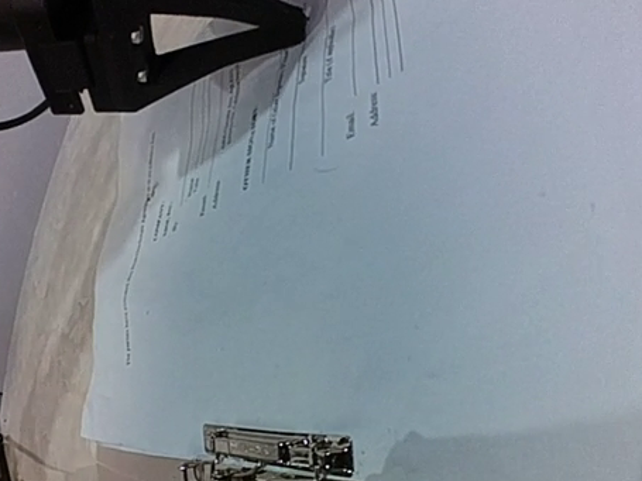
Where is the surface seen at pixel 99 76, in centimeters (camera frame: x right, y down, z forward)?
(-8.7, -6.6, 16.9)

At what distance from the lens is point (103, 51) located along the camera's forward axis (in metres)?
0.159

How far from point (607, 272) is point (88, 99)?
1.540 ft

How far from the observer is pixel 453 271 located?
103 millimetres

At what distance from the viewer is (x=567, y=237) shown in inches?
3.36

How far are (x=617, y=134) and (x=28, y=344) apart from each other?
0.499 meters

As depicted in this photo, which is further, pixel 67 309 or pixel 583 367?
pixel 67 309

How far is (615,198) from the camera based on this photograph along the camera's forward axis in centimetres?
8.0

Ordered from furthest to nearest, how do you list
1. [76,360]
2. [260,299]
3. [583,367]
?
[76,360] > [260,299] > [583,367]

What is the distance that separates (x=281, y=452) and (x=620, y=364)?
0.089 metres

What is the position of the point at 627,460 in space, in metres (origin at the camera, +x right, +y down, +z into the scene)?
(0.054, 0.037, 0.066)

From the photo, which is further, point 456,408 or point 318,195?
point 318,195

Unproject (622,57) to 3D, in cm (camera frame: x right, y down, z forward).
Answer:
(6.3, -4.0, 8.3)

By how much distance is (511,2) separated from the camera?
0.106 metres

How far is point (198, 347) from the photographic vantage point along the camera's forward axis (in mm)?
173

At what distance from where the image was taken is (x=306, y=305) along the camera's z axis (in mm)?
135

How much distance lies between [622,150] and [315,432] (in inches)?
3.83

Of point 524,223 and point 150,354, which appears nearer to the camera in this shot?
point 524,223

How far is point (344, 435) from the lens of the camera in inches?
4.32

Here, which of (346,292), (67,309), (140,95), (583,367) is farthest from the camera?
(67,309)

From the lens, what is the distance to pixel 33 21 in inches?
5.50

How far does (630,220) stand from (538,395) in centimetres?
3.7

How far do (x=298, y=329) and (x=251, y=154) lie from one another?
0.074 m
